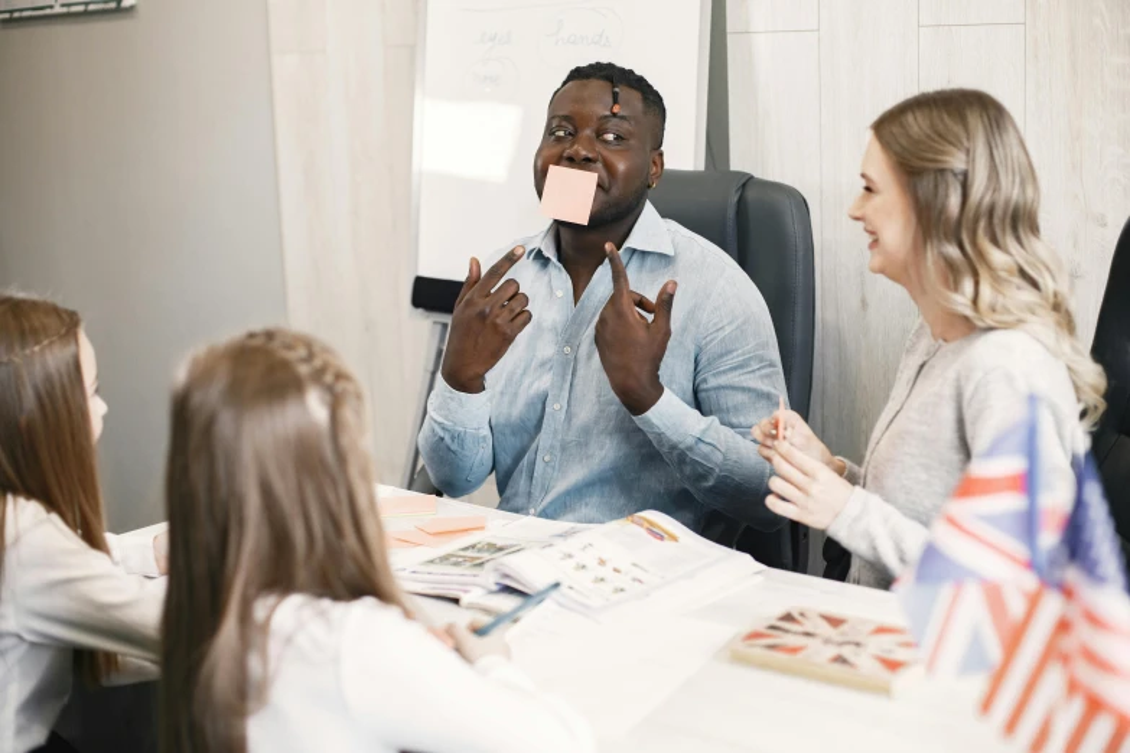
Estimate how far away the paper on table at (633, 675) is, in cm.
124.1
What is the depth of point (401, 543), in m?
1.621
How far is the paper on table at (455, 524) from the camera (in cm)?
169.5
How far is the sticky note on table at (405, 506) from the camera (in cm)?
179.2
